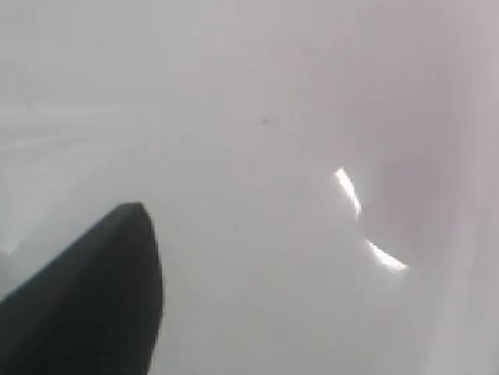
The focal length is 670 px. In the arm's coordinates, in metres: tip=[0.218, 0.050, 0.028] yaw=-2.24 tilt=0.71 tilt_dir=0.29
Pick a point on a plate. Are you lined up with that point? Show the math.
Plate: pixel (280, 79)
Where the gripper would land if lowered vertically: (391, 260)
Gap right in the picture ≈ -0.030 m
Gap up in the picture ≈ 0.038 m
Picture right, in the arm's axes = (cos(yaw), sin(yaw)) = (cos(-2.24), sin(-2.24)) = (-0.620, -0.784)
Picture up, in the arm's axes = (-sin(yaw), cos(yaw)) = (0.784, -0.620)
Move = gap right × picture right + gap up × picture up = -0.030 × (-0.620, -0.784) + 0.038 × (0.784, -0.620) = (0.048, 0.000) m
Target = tip + move = (0.218, 0.050) + (0.048, 0.000) = (0.266, 0.050) m
Length of the move = √(0.048² + 0.000²) = 0.048 m
Lined up (within 0.02 m)? 0.048 ≥ 0.02, so no
